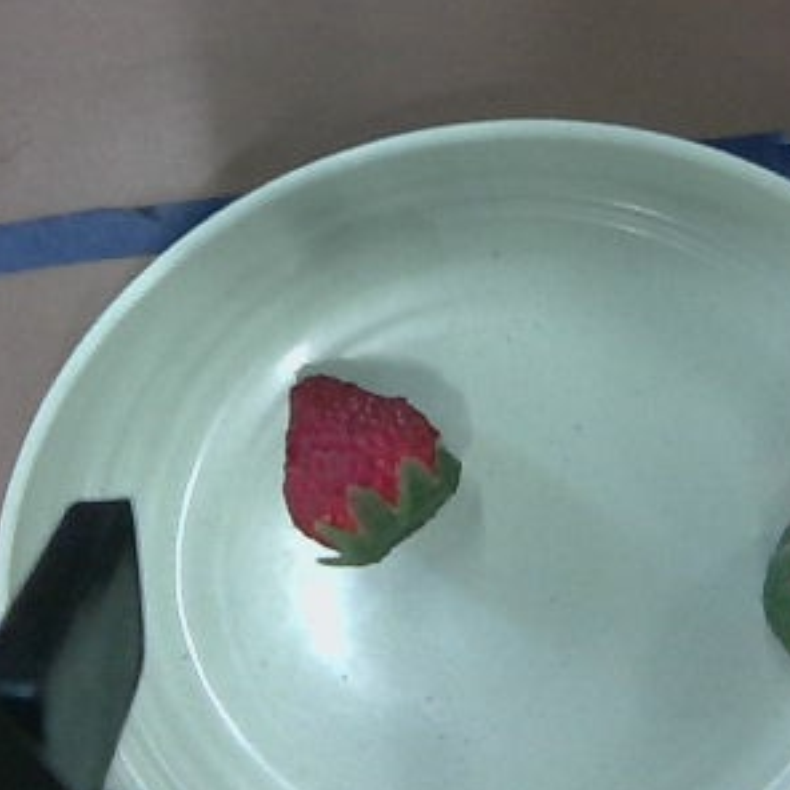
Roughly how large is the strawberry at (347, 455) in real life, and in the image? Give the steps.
Physical span ≈ 3.5 cm
Endpoints: (293, 388), (409, 531)
Span in pixels = √((409 − 293)² + (531 − 388)²) = 184 px
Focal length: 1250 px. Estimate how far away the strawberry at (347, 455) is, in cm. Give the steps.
Depth = focal length × physical span / span in pixels = 1250 × 3.5 / 184 = 23.8 cm
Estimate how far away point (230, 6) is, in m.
0.231
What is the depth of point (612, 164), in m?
0.220
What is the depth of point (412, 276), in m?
0.236
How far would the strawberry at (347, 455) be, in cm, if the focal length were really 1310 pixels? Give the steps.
Depth = focal length × physical span / span in pixels = 1310 × 3.5 / 184 = 24.9 cm
